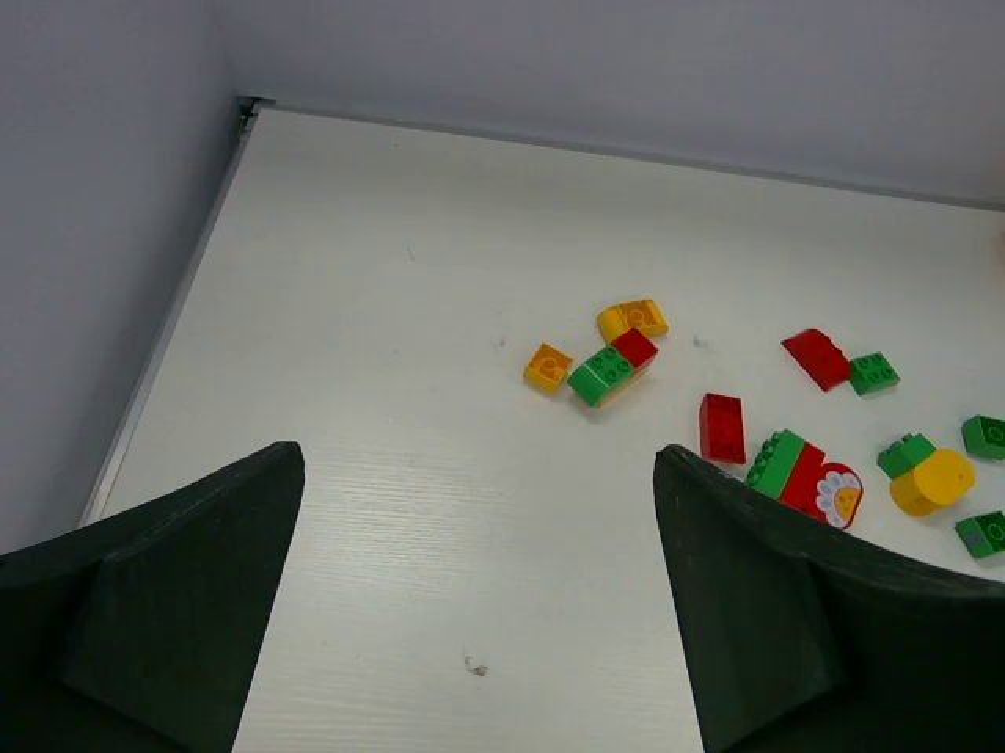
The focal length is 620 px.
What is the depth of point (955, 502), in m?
0.530
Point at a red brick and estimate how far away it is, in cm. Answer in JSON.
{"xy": [721, 427], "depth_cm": 52.1}
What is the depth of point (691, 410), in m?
0.547
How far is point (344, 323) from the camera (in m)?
0.550
